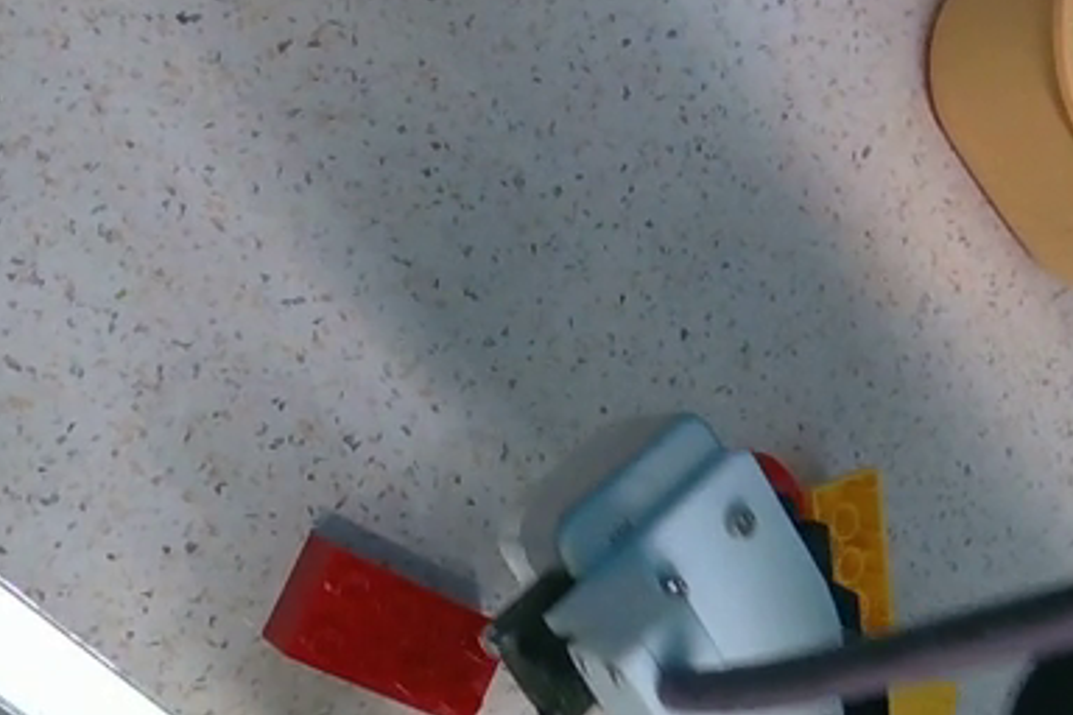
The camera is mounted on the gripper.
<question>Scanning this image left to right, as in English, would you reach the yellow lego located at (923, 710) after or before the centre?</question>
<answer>After.</answer>
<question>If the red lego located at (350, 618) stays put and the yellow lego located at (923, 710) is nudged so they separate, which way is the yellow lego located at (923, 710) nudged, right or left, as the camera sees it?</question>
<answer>Right.</answer>
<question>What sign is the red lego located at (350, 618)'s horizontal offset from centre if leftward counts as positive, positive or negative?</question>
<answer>Positive.</answer>
